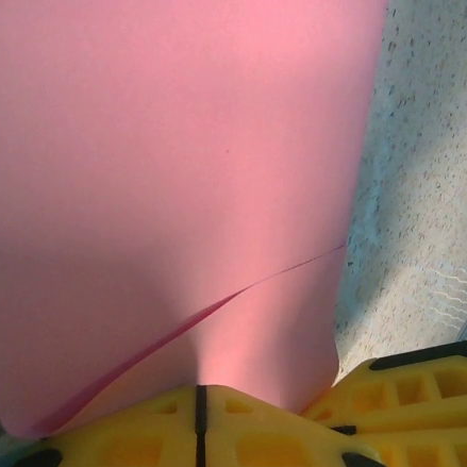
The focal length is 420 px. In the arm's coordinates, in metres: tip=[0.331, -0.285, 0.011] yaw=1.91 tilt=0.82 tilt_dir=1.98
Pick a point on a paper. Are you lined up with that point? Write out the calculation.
Paper: pixel (142, 181)
Going straight down, the gripper lands at: (193, 402)
Offset right in the image ≈ -0.012 m
Offset up in the image ≈ 0.054 m
Image right, in the arm's axes = (cos(yaw), sin(yaw)) = (cos(1.91), sin(1.91)) = (-0.333, 0.943)
Image up, in the arm's axes = (-sin(yaw), cos(yaw)) = (-0.943, -0.333)
Move = offset right * image right + offset up * image up = -0.012 * (-0.333, 0.943) + 0.054 * (-0.943, -0.333) = (-0.047, -0.029) m
Goal = tip + move = (0.331, -0.285) + (-0.047, -0.029) = (0.284, -0.314) m
Distance to move = sqrt((-0.047)^2 + (-0.029)^2) = 0.055 m
Lined up (within 0.02 m)? 0.055 >= 0.02, so no
